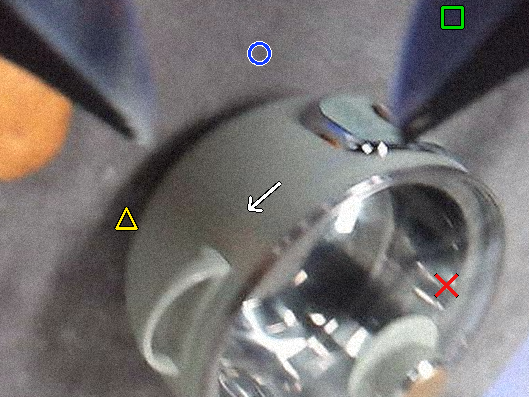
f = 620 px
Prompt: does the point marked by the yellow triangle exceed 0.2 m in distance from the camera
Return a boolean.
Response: true

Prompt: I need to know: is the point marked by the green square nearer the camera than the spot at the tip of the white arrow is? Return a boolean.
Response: true

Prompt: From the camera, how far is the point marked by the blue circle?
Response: 0.426 m

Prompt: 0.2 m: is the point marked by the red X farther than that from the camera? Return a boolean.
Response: true

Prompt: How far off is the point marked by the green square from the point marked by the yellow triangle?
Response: 0.352 m

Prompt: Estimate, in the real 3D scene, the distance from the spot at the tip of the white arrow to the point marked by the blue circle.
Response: 0.132 m

